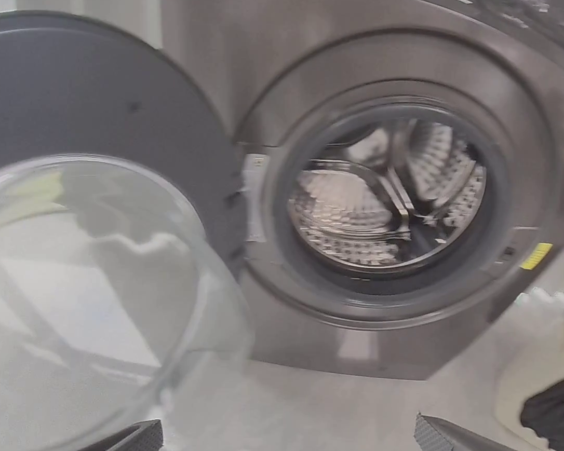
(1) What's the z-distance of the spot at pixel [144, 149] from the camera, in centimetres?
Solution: Approximately 18.5 centimetres.
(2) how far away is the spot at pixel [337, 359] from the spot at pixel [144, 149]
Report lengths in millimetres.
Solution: About 566 millimetres, straight-line.
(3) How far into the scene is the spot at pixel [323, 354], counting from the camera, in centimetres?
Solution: Looks like 55.1 centimetres.
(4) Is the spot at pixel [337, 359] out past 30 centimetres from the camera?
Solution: yes
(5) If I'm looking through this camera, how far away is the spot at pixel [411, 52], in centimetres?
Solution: Maybe 22.6 centimetres.
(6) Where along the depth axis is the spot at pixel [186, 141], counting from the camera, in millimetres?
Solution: About 213 millimetres.
